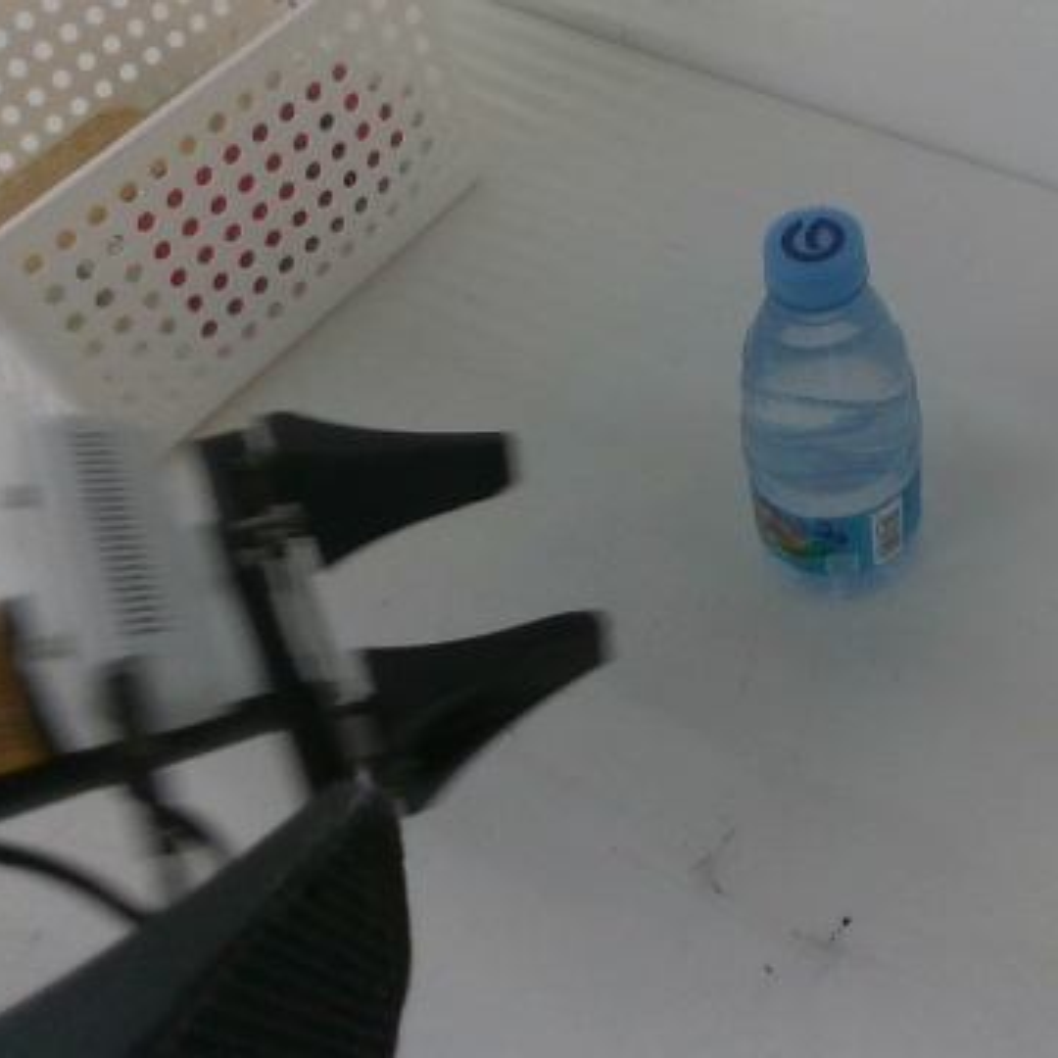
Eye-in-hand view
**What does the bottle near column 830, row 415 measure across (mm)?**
About 61 mm.

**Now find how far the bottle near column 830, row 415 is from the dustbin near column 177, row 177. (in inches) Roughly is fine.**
About 11 in.

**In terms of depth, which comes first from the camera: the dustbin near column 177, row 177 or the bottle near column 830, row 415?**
The bottle.

